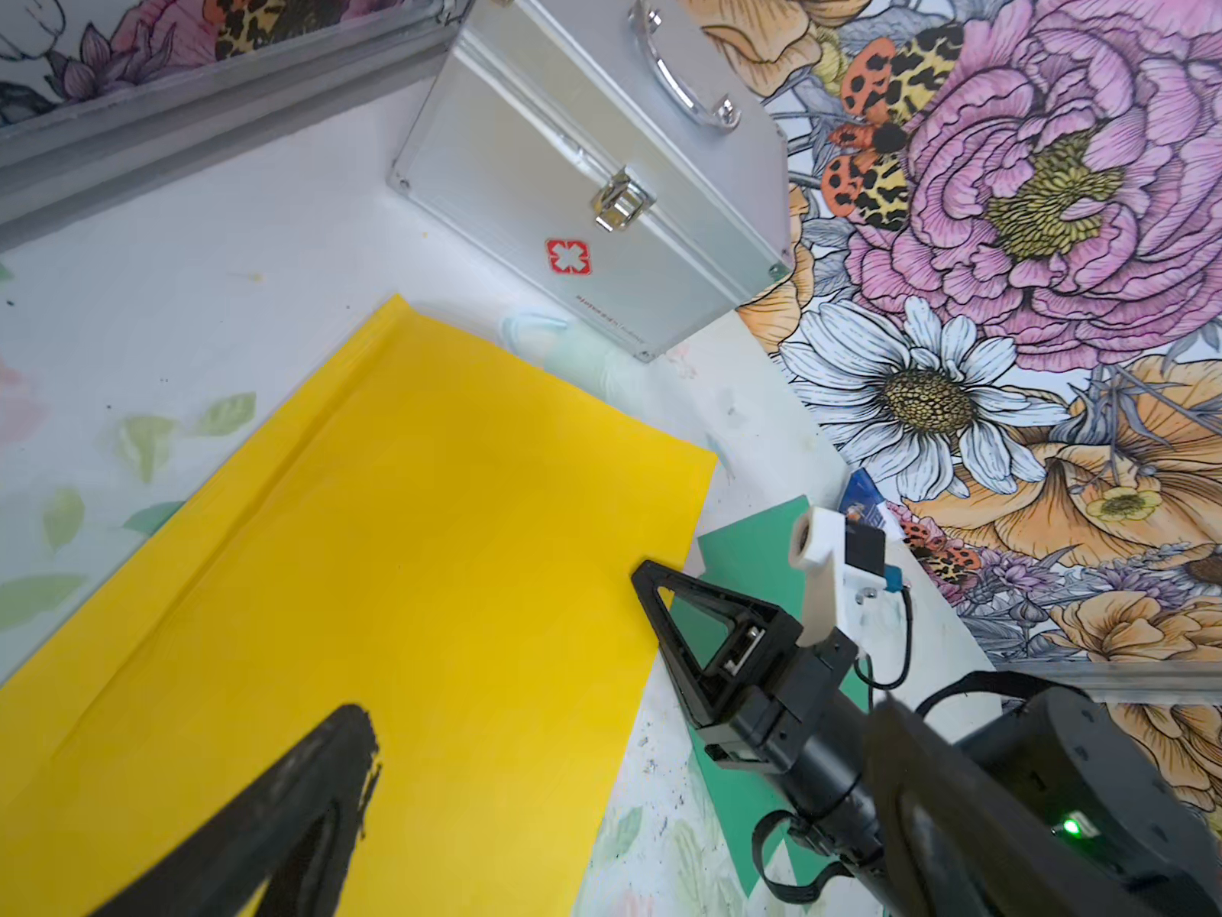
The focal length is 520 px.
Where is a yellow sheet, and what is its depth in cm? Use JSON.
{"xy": [399, 558], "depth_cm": 26.8}
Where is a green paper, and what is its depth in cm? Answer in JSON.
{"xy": [745, 552], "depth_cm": 50.0}
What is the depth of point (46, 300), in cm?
22.5
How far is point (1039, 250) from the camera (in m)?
0.47
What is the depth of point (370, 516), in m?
0.27
